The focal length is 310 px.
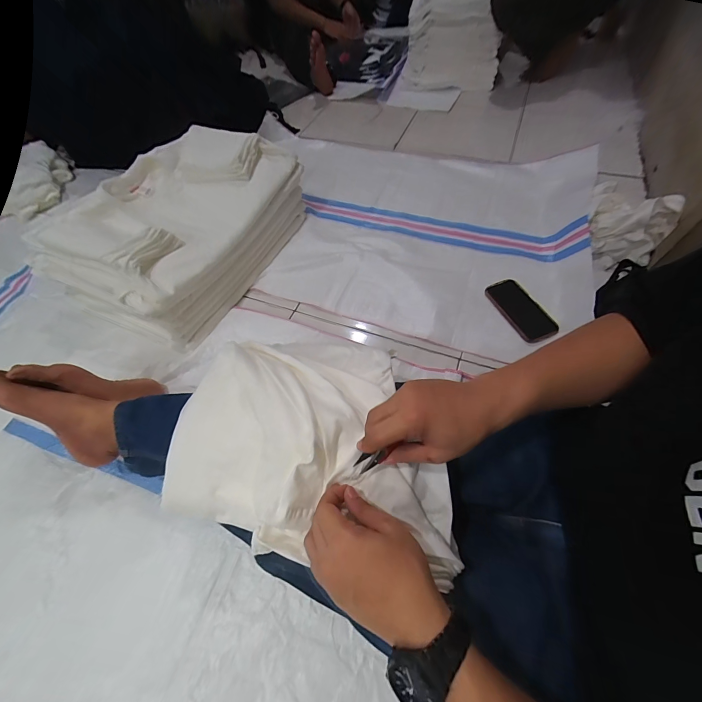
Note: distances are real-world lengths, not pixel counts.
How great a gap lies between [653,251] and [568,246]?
0.545 ft

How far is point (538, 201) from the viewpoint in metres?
0.916

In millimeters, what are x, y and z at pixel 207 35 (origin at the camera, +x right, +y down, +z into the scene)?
(-460, -1011, 979)

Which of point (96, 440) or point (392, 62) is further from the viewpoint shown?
point (392, 62)

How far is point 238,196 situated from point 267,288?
232 millimetres

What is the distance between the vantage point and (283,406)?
1.178ft

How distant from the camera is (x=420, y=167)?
3.303 feet

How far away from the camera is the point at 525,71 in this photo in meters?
1.341

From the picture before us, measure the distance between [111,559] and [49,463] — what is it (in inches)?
8.68

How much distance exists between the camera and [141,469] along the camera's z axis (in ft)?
1.589

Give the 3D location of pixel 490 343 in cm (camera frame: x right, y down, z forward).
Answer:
(30.1, -1.7, 65.8)

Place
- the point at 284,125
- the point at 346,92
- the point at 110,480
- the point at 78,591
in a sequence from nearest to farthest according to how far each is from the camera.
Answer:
the point at 78,591
the point at 110,480
the point at 284,125
the point at 346,92

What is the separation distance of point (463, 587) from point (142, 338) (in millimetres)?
776

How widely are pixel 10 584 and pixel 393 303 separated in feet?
2.675

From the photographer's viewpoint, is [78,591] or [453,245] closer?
[78,591]

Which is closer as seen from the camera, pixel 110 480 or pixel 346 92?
pixel 110 480

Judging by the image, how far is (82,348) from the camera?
705 mm

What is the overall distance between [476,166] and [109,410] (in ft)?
3.709

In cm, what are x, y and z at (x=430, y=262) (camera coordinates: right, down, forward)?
(20.5, -22.8, 78.6)

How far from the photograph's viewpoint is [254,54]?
1.532 metres

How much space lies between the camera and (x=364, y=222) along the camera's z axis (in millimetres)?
873

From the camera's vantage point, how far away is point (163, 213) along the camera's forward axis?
0.720 metres

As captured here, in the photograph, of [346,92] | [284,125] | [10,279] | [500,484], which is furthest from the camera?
[346,92]
